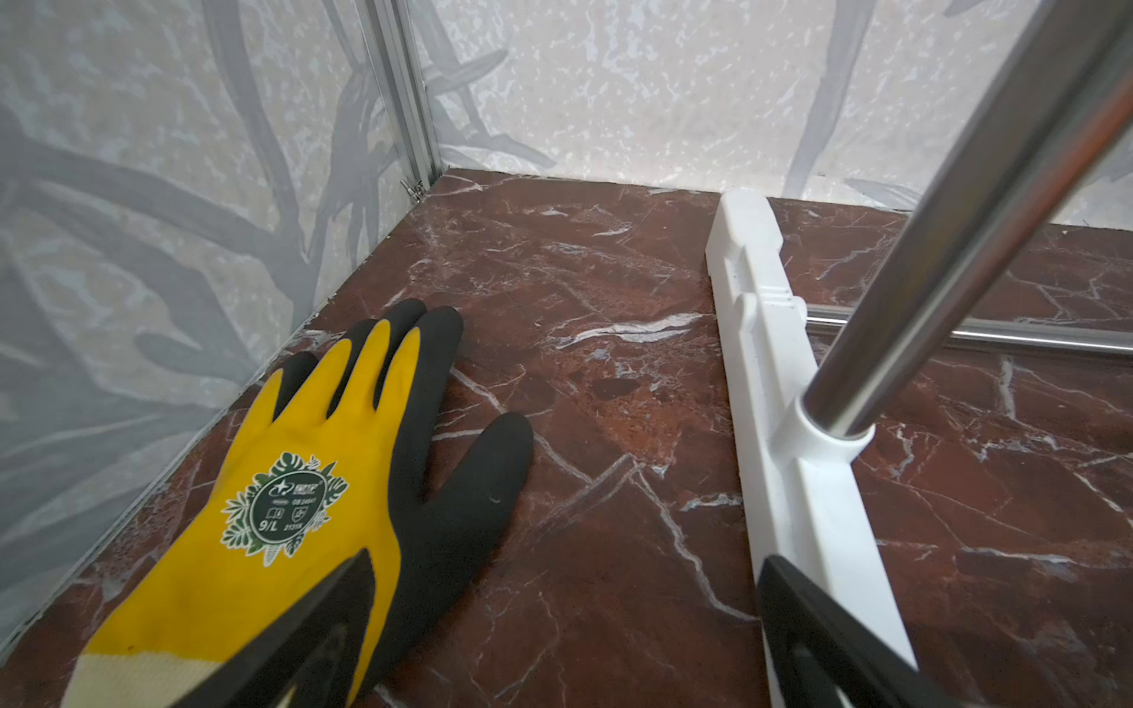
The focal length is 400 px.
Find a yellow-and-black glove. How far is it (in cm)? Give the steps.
Position in the image: (316, 500)
Edge pixels: (217, 479), (433, 625)
Apparent size = sqrt((433 - 217)^2 + (625 - 479)^2) = 261 px
Real size ≈ 10.5 cm
Depth = focal length * real size / apparent size = 400 * 10.5 / 261 = 16.1 cm
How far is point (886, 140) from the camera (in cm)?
35.1
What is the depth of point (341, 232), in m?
0.365
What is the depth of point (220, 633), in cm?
12.2
